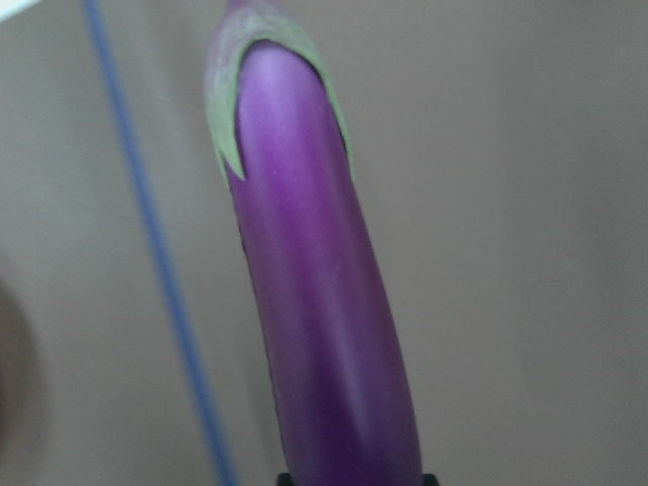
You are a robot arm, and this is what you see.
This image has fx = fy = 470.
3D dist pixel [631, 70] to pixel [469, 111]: 0.08 m.
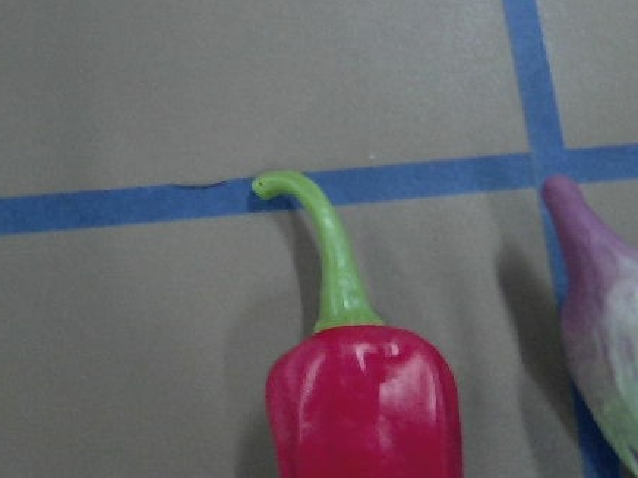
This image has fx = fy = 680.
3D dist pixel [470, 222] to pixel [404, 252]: 0.02 m.
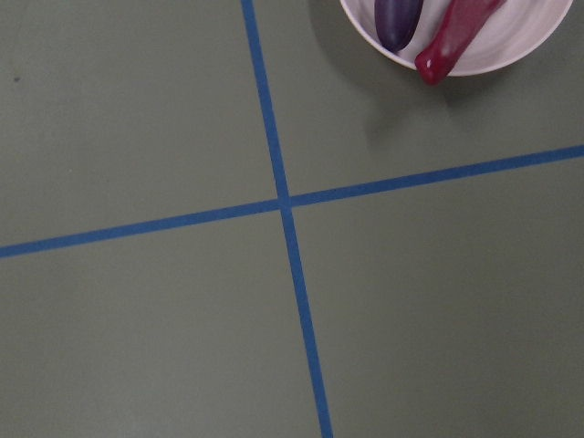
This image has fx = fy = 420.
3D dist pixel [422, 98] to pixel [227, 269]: 0.23 m.
